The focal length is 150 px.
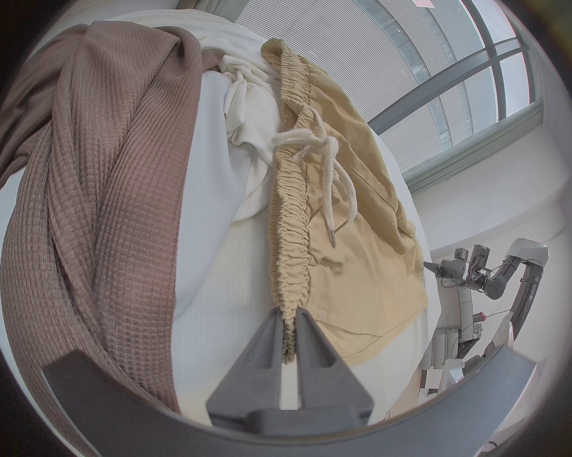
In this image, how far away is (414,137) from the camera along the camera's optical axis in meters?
1.078

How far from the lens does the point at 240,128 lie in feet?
0.304

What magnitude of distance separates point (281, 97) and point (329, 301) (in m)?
0.171

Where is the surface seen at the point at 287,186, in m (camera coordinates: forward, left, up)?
(0.105, -0.001, 0.029)

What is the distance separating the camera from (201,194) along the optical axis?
7.4 cm

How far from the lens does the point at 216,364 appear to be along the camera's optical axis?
0.062 meters

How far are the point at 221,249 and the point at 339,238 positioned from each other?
106 millimetres

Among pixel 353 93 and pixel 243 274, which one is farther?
pixel 353 93

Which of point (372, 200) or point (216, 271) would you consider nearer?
point (216, 271)

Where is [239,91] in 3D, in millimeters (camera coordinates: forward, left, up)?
(93, 36, 108)

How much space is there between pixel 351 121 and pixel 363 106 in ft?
4.696

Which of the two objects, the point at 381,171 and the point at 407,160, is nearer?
the point at 381,171

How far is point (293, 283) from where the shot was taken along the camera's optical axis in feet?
0.287

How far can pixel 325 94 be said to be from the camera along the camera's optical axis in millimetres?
114

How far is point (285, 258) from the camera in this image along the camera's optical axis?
3.56 inches

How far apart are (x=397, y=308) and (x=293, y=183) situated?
260 millimetres

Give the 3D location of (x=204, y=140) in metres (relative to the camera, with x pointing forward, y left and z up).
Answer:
(0.076, 0.048, 0.052)

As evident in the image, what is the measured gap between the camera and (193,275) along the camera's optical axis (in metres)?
0.066

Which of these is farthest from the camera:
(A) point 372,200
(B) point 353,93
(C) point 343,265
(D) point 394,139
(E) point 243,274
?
(D) point 394,139

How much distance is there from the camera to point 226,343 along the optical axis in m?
0.071

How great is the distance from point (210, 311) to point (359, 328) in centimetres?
14.3

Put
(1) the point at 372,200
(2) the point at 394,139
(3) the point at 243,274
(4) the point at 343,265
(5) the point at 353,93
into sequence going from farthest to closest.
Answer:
(2) the point at 394,139
(5) the point at 353,93
(1) the point at 372,200
(4) the point at 343,265
(3) the point at 243,274

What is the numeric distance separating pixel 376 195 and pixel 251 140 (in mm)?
148
